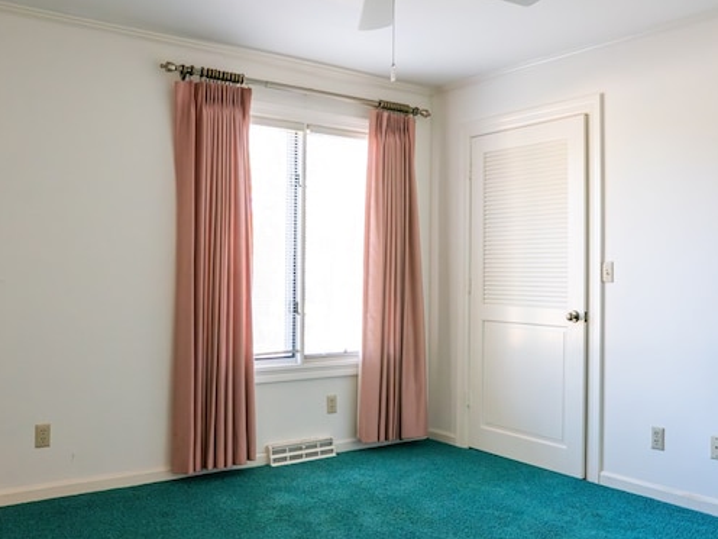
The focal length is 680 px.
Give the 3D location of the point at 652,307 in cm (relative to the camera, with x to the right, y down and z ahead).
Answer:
(159, 21, 369)

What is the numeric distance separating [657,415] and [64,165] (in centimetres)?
343

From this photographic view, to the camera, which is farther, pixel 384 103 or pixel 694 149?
pixel 384 103

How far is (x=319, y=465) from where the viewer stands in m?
4.25

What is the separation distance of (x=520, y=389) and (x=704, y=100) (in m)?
2.02

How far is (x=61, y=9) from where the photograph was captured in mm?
3516

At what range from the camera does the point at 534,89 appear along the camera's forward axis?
170 inches

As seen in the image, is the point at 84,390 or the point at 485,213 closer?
the point at 84,390

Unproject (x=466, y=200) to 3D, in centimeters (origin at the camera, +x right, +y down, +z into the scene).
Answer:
(76, -48, 478)

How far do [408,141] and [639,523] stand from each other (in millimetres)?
2803

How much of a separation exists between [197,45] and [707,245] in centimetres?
302

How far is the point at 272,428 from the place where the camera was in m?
4.30

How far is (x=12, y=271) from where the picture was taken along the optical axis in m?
3.49

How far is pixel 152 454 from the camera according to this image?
3867 mm

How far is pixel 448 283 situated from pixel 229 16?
237 cm

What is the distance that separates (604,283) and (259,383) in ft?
7.03

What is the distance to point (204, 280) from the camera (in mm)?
3888

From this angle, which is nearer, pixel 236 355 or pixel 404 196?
pixel 236 355

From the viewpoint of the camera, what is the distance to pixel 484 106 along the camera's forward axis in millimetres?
4667

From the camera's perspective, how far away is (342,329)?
4.63m

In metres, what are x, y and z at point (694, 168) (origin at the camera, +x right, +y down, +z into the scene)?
(1.74, -0.52, 3.52)
